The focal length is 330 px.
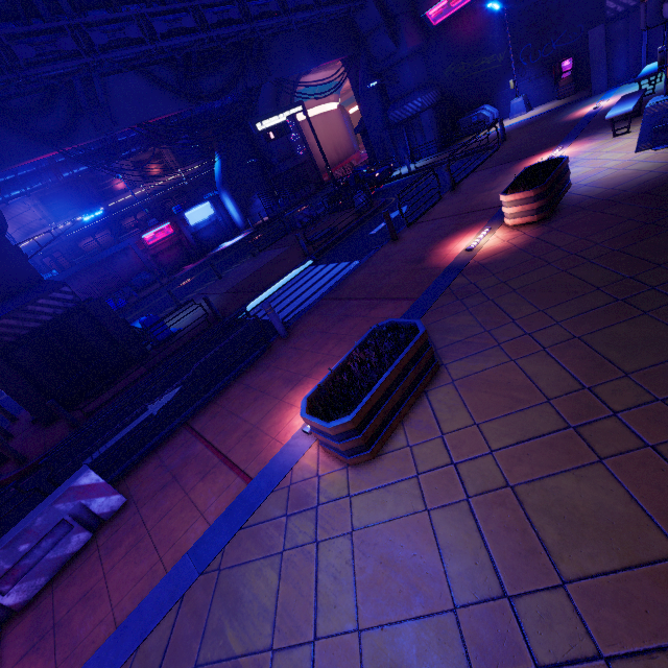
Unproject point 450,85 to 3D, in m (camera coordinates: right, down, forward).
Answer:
(8.36, -17.88, 23.98)

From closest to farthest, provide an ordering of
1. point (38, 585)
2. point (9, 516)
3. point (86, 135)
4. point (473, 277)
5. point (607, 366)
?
point (607, 366), point (38, 585), point (473, 277), point (9, 516), point (86, 135)

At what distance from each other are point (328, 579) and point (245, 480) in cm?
217

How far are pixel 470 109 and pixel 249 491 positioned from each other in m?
28.9

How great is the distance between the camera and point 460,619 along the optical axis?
108 inches

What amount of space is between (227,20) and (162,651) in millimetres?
21398

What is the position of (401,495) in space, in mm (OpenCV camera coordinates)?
(779, 1865, 3863)

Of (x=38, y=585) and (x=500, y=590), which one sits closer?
(x=500, y=590)

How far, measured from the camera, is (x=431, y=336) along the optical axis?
6129 millimetres

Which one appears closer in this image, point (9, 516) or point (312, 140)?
point (9, 516)

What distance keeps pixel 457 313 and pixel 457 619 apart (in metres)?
4.73

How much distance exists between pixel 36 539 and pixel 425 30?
102 ft

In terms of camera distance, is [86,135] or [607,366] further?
[86,135]

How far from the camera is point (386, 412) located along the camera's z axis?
4.44 m

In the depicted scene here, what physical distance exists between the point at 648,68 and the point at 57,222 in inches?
1784

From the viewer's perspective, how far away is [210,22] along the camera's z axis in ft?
47.4

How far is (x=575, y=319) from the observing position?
16.2 ft

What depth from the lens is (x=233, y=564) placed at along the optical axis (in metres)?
4.07

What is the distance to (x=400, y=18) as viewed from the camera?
20.8 m

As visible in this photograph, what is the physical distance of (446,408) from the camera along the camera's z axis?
4.62 metres

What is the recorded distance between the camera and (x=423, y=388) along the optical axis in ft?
16.3

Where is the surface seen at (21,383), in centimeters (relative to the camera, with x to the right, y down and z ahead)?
(-1025, 163, 1095)

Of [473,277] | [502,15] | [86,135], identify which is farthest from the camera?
[502,15]
